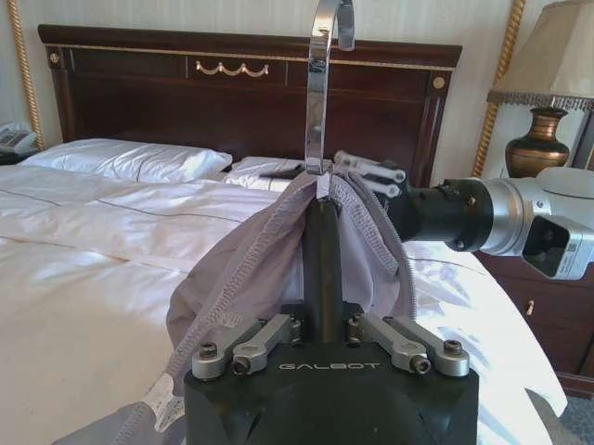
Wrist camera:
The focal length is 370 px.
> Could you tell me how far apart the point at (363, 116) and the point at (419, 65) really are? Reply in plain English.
The vector from the point at (363, 116) to the point at (419, 65) has a length of 1.0 feet.
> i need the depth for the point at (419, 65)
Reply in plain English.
The range from the camera to the point at (419, 65) is 5.0 feet.
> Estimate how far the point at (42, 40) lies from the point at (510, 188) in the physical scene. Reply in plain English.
The distance of the point at (510, 188) from the point at (42, 40) is about 7.3 feet.
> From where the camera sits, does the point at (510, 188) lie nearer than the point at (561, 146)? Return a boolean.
true
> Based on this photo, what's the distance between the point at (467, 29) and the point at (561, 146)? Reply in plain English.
The real-world distance between the point at (467, 29) and the point at (561, 146) is approximately 2.0 feet.
